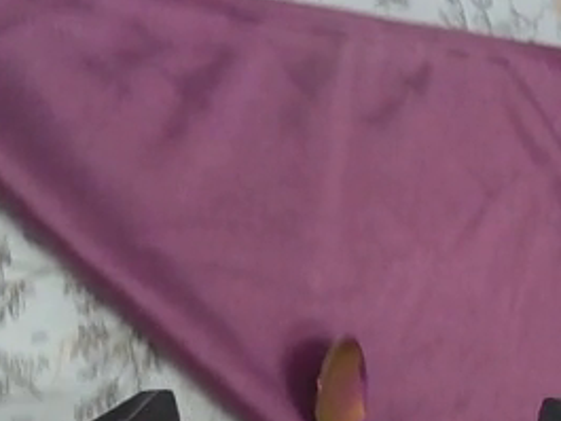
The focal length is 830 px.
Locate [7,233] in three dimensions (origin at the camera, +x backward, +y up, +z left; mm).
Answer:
(-265, -8, 83)

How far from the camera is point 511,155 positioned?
445 mm

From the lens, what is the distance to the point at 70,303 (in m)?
0.276

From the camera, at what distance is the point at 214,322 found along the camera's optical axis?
0.307 metres

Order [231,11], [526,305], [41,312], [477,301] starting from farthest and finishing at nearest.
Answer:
[526,305] > [477,301] > [231,11] > [41,312]

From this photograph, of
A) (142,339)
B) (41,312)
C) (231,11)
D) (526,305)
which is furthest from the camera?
(526,305)

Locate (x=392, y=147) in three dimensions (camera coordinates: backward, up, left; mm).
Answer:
(-385, 29, -52)

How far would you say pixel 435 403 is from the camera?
385mm

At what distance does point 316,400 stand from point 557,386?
192 millimetres

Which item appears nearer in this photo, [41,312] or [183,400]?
[41,312]

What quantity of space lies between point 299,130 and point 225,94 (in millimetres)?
38

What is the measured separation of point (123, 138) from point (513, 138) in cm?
23.6

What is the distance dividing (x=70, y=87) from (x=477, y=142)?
0.722 ft

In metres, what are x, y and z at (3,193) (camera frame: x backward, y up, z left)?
(-0.266, 0.004, 0.084)

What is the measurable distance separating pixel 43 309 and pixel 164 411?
0.140 m

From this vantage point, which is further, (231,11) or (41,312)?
(231,11)

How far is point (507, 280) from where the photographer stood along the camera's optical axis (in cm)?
43.4

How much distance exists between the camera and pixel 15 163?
26.8cm

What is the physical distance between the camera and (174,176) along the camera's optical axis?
307mm

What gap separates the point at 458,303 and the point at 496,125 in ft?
0.327

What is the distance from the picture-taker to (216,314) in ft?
1.013

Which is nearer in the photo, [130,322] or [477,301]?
[130,322]

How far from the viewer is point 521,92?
0.455 metres
